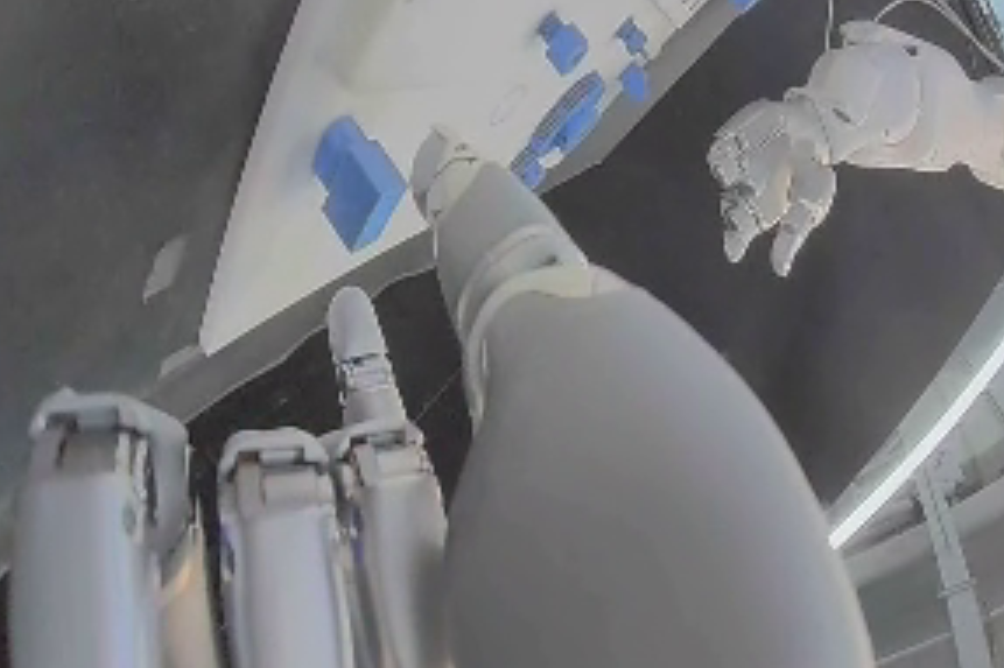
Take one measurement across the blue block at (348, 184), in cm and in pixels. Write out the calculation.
Actual size: about 2.0 cm
Edges: (327, 199), (388, 159)
Size in pixels = sqrt((388 - 327)^2 + (199 - 159)^2) = 73 px
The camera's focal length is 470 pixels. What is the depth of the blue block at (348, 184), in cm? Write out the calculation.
Distance from the camera = focal length * actual size / size in pixels = 470 * 2.0 / 73 = 12.9 cm
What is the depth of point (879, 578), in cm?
196.2
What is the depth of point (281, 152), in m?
0.112
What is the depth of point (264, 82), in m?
0.095
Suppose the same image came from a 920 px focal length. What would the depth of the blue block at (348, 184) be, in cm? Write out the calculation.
Distance from the camera = focal length * actual size / size in pixels = 920 * 2.0 / 73 = 25.2 cm
